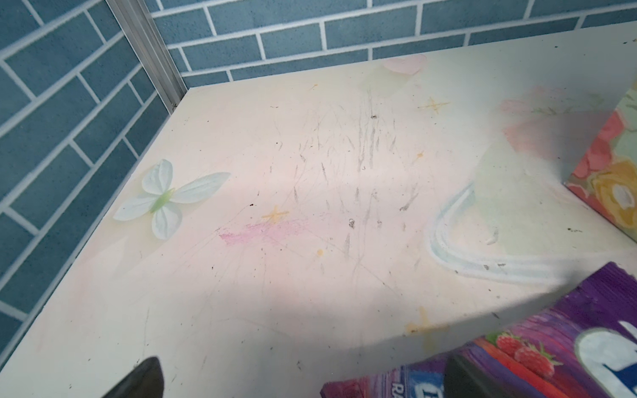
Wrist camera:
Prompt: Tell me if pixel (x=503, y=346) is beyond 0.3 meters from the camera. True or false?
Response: False

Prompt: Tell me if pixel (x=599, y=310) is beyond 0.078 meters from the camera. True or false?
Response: True

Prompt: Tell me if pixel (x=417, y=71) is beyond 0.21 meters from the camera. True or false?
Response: True

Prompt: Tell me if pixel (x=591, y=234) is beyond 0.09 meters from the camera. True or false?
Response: True

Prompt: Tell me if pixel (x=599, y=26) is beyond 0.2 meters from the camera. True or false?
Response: True

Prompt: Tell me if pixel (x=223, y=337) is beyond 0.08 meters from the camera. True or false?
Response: True

